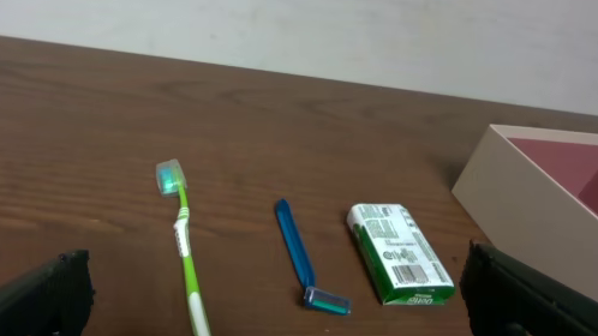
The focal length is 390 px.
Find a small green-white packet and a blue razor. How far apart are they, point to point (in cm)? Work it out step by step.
Small green-white packet: pixel (399, 255), depth ≈ 30.3 cm
Blue razor: pixel (297, 255), depth ≈ 30.9 cm
Gap across the image ≈ 7.9 cm
Depth gap = 30.9 - 30.3 = 0.6 cm
Total distance = sqrt(gap across the image^2 + depth gap^2) = sqrt(7.9^2 + 0.6^2) = 7.9 cm
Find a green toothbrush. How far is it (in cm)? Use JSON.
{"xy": [185, 249], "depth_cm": 29.1}
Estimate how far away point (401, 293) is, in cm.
28.4
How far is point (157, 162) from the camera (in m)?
0.382
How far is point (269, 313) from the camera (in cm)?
26.8
